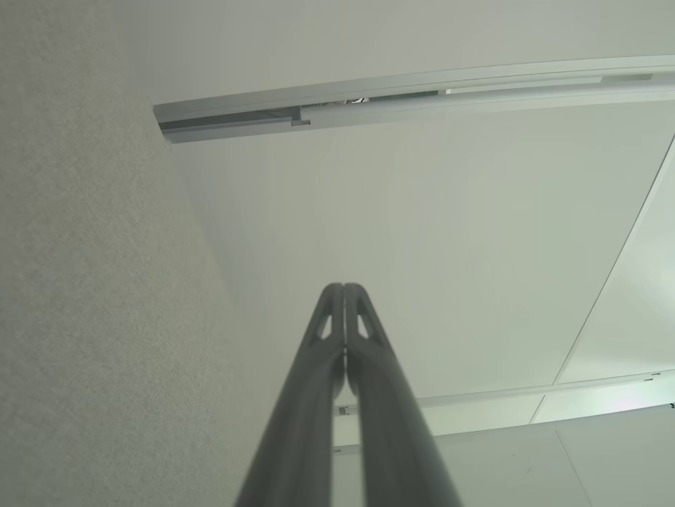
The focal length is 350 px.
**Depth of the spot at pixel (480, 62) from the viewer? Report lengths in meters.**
0.543 meters or so.

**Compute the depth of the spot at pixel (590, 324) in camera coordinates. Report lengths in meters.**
I'd estimate 0.994 meters.

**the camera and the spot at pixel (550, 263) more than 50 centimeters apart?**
yes

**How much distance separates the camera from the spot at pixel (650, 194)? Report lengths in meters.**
Its depth is about 0.731 meters.

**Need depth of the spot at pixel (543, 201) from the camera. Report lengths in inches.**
The spot at pixel (543, 201) sits about 28.5 inches away.

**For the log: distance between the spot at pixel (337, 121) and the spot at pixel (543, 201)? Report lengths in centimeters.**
About 47.3 centimeters.

